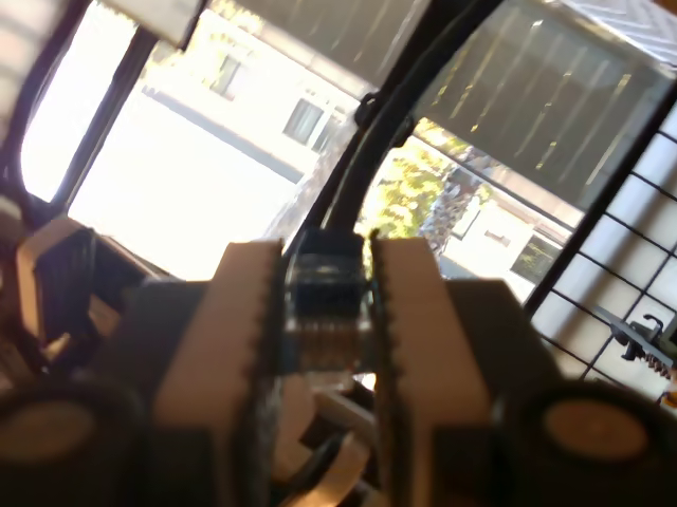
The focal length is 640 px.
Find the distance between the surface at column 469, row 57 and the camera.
Around 2.50 meters.
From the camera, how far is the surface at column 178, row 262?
Approximately 2.53 meters.
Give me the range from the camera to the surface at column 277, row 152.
The depth is 2.48 meters.
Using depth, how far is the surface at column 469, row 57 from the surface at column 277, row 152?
My estimate is 0.82 meters.
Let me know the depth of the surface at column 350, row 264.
Estimated at 0.11 meters.
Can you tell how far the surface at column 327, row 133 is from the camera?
The surface at column 327, row 133 sits about 2.45 meters away.
